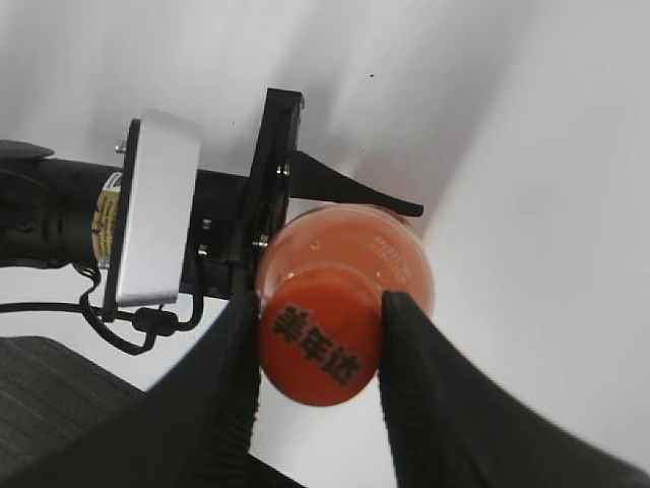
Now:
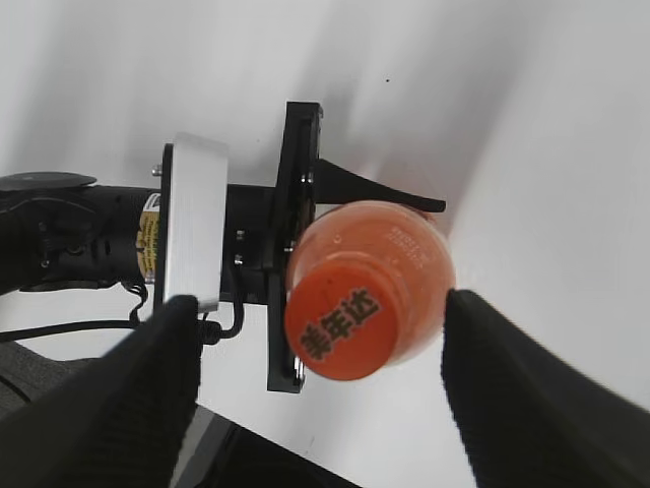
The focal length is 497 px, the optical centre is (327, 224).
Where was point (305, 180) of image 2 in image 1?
[280, 172]
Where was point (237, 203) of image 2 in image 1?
[206, 191]
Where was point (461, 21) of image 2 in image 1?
[453, 23]
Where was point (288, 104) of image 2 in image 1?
[269, 90]
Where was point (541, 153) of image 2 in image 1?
[522, 165]
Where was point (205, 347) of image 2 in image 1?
[158, 337]
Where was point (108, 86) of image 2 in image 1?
[75, 52]
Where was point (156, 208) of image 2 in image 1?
[117, 189]
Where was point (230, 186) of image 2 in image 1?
[200, 172]
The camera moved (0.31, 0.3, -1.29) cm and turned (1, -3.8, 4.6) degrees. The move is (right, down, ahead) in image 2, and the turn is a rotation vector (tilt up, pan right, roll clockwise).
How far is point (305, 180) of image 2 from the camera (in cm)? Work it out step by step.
In image 1: (280, 172)
Lens distortion: small
With the camera's turn undone = (280, 172) rotated by (-1, 3.8, -4.6) degrees = (309, 184)
Shift in x = 309 - 305 = 4 px, too small to triangulate
Depth by eye ~ 26.8 cm
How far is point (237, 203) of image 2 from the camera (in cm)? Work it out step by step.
In image 1: (206, 191)
Lens distortion: small
With the camera's turn undone = (206, 191) rotated by (-1, 3.8, -4.6) degrees = (239, 208)
Shift in y = 208 - 203 = 5 px, too small to triangulate
Depth by eye ~ 25.6 cm
